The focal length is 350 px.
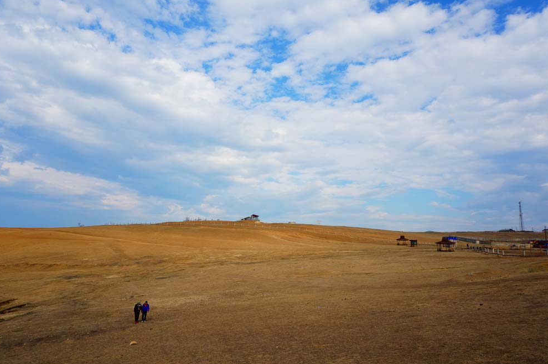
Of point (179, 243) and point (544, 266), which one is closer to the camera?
point (544, 266)

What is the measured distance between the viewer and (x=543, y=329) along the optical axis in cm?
1109

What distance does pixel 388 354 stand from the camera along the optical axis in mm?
10485

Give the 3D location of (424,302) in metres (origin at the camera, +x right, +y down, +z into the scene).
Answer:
(7.20, 5.81, 16.91)

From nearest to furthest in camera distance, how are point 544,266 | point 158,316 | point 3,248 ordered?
point 158,316 < point 544,266 < point 3,248

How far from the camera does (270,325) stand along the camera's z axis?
15.4 m

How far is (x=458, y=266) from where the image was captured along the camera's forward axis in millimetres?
30631

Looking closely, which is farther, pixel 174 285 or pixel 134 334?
pixel 174 285

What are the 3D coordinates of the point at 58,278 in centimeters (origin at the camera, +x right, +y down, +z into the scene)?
(-1981, 890, 3236)

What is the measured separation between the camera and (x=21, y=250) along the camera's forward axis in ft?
147

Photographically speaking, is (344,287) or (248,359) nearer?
(248,359)

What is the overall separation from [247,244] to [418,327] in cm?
4638

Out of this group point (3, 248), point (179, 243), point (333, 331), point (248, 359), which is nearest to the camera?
point (248, 359)

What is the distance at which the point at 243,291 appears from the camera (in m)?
25.0

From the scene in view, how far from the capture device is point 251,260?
41548mm

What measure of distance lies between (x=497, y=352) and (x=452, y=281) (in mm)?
13829

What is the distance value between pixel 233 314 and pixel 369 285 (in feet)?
34.6

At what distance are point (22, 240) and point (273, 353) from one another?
52.8 m

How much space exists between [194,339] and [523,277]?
18767 mm

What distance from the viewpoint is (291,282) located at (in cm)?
2796

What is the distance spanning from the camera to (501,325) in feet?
39.7

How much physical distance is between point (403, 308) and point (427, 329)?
3.70 m

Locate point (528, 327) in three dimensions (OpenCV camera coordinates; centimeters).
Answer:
(830, 475, 1153)
